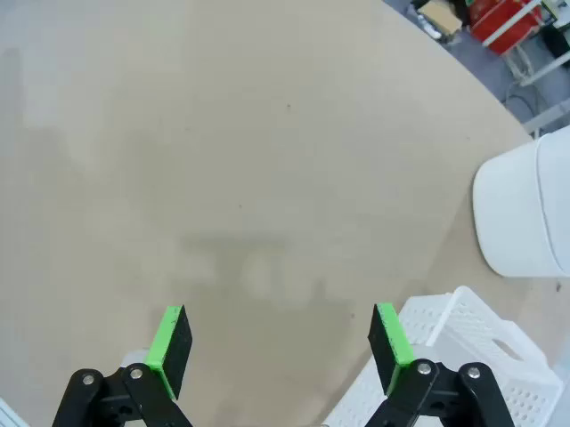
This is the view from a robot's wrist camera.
more distant: point (63, 359) or the white perforated basket near (451, 351): the white perforated basket near (451, 351)
closer one (point (546, 139), point (432, 409)): point (432, 409)
point (54, 328) distance from viewpoint: 0.209m
deeper object, point (337, 226) vs point (191, 370): point (337, 226)
